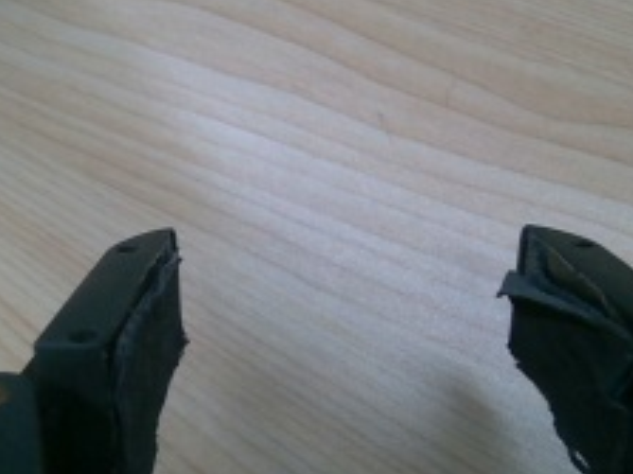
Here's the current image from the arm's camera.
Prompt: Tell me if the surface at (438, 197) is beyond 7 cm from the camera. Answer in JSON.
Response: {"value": true}

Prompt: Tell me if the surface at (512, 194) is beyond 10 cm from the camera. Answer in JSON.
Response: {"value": true}

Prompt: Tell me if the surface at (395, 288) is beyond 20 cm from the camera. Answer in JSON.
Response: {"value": false}

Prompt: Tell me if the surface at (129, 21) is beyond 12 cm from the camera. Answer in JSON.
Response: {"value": true}

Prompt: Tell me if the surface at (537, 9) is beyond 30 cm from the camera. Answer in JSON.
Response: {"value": false}

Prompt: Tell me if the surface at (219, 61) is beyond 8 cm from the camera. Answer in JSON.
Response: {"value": true}

